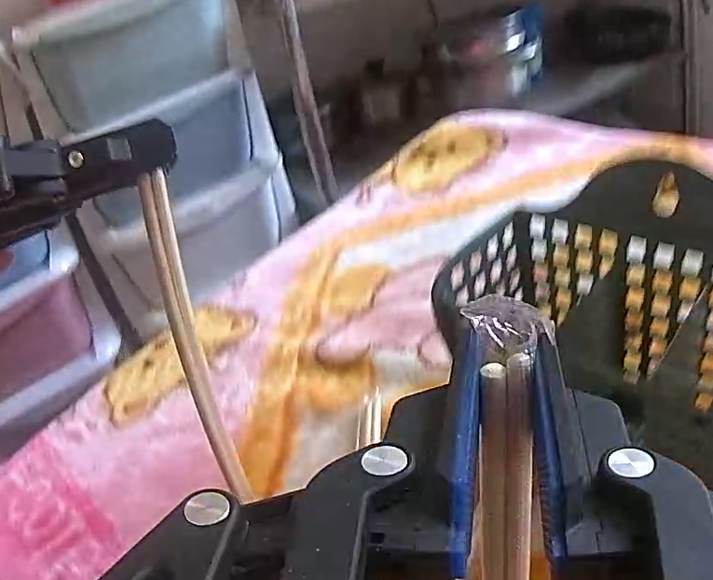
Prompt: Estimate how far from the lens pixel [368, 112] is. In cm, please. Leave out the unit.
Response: 117.7

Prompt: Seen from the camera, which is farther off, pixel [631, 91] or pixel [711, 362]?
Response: pixel [631, 91]

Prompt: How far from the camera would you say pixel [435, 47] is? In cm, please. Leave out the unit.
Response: 103.5

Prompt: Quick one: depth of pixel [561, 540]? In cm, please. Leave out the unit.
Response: 6.9

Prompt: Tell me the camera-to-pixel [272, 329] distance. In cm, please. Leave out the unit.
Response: 48.0

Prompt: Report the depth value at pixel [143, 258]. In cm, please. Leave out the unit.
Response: 87.9

